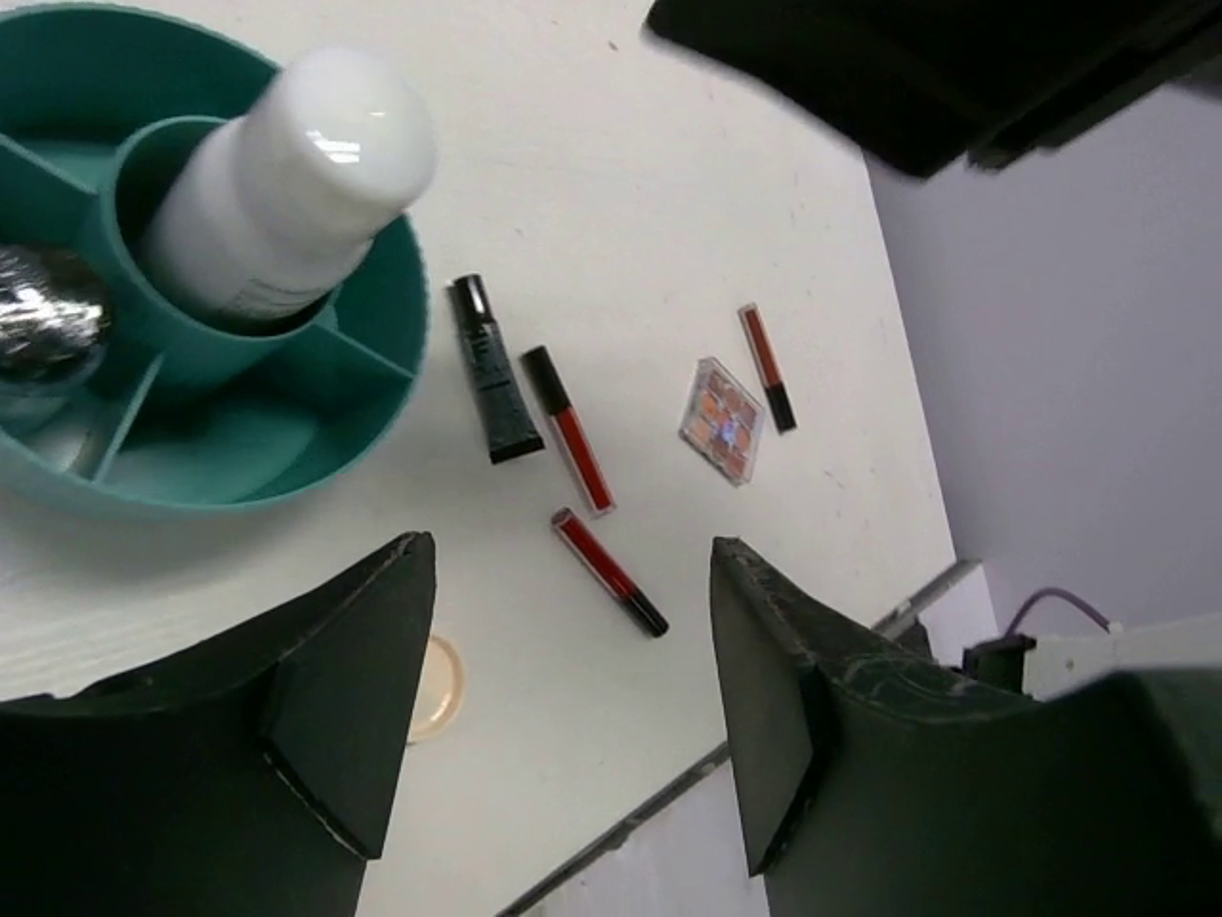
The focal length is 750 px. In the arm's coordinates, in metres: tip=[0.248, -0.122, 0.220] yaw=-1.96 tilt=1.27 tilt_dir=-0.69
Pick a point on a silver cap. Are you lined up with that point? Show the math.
Silver cap: at (39, 329)
Spot straight below the gripper: (215, 605)
Gap right in the image ~ -0.083 m
Gap up in the image ~ 0.049 m
Image right, in the arm's axes = (cos(yaw), sin(yaw)) = (cos(-1.96), sin(-1.96)) = (-0.379, -0.925)
Image up, in the arm's axes = (-sin(yaw), cos(yaw)) = (0.925, -0.379)
Move = gap right * image right + gap up * image up = -0.083 * (-0.379, -0.925) + 0.049 * (0.925, -0.379) = (0.077, 0.058) m
Target = tip + move = (0.248, -0.122) + (0.077, 0.058) = (0.325, -0.064) m
Length of the move = sqrt(0.077**2 + 0.058**2) = 0.096 m
Lined up (within 0.02 m)? 0.096 >= 0.02, so no
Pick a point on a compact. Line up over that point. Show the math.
Compact: at (436, 688)
Spot straight below the gripper: (215, 605)
Gap right in the image ~ 0.097 m
Gap up in the image ~ -0.031 m
Image right, in the arm's axes = (cos(yaw), sin(yaw)) = (cos(-1.96), sin(-1.96)) = (-0.379, -0.925)
Image up, in the arm's axes = (-sin(yaw), cos(yaw)) = (0.925, -0.379)
Move = gap right * image right + gap up * image up = 0.097 * (-0.379, -0.925) + (-0.031) * (0.925, -0.379) = (-0.065, -0.078) m
Target = tip + move = (0.248, -0.122) + (-0.065, -0.078) = (0.183, -0.200) m
Length of the move = sqrt((-0.065)**2 + (-0.078)**2) = 0.102 m
Lined up before the move (within 0.02 m)? 0.102 >= 0.02, so no
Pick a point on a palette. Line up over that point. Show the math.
Palette: at (722, 419)
Spot straight below the gripper: (215, 605)
Gap right in the image ~ 0.322 m
Gap up in the image ~ 0.151 m
Image right, in the arm's axes = (cos(yaw), sin(yaw)) = (cos(-1.96), sin(-1.96)) = (-0.379, -0.925)
Image up, in the arm's axes = (-sin(yaw), cos(yaw)) = (0.925, -0.379)
Move = gap right * image right + gap up * image up = 0.322 * (-0.379, -0.925) + 0.151 * (0.925, -0.379) = (0.018, -0.355) m
Target = tip + move = (0.248, -0.122) + (0.018, -0.355) = (0.266, -0.477) m
Length of the move = sqrt(0.018**2 + (-0.355)**2) = 0.355 m
Lined up before the move (within 0.02 m)? 0.355 >= 0.02, so no
